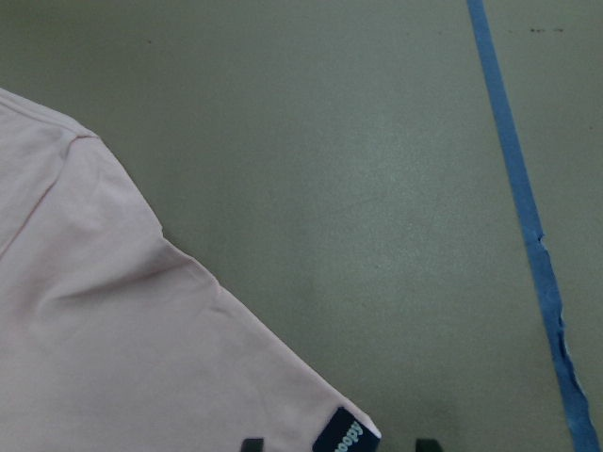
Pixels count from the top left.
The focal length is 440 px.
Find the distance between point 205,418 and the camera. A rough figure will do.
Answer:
I'd say 0.18 metres.
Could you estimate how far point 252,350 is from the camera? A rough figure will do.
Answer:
Its depth is about 0.19 metres.
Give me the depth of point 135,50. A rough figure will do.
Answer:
Estimated at 0.28 metres.
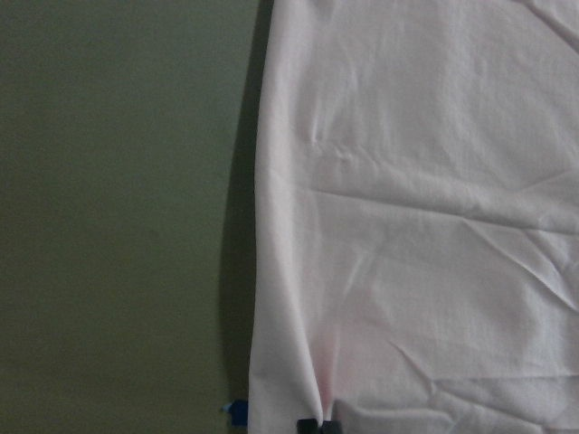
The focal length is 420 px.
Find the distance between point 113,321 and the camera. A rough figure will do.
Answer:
I'd say 0.17 metres.
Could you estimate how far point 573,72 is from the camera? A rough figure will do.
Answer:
Its depth is about 0.22 metres.
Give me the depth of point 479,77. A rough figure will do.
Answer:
Estimated at 0.21 metres.
